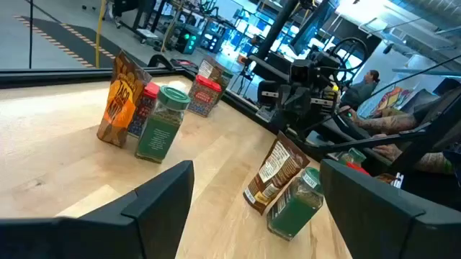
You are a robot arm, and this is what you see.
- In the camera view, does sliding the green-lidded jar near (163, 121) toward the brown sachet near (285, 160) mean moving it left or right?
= right
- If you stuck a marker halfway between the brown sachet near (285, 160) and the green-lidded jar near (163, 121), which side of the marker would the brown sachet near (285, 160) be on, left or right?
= right
